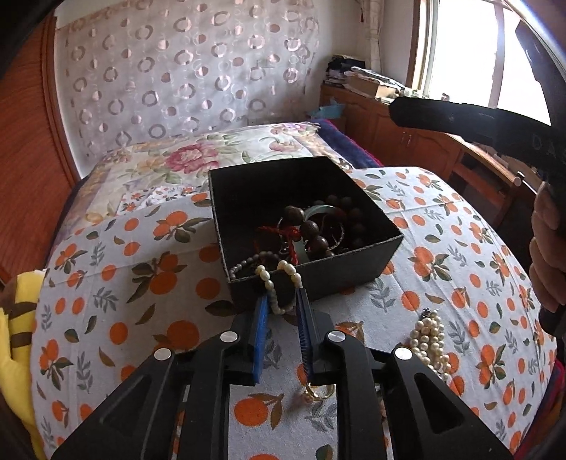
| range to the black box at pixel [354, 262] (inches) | 5.5 |
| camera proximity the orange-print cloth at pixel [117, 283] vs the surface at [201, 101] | orange-print cloth at pixel [117, 283] |
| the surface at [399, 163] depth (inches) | 51.9 |
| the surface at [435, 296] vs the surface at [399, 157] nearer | surface at [435, 296] |
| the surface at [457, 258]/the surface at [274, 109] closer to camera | surface at [457, 258] |
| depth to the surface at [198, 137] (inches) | 42.4 |
